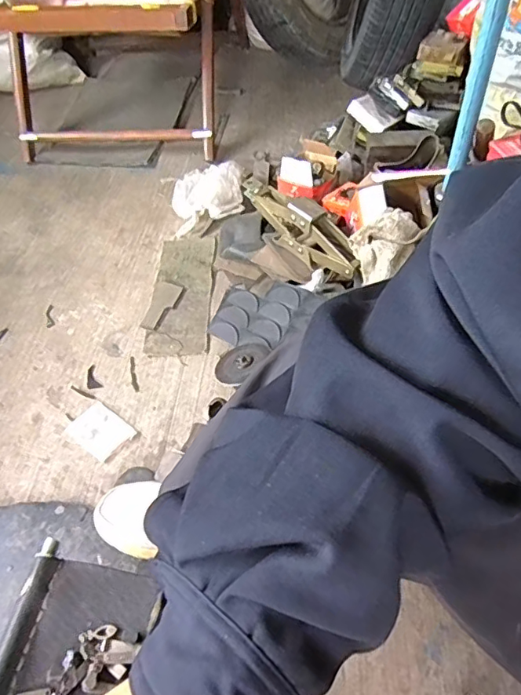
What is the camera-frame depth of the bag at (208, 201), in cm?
117.4
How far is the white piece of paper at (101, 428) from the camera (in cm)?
85.4
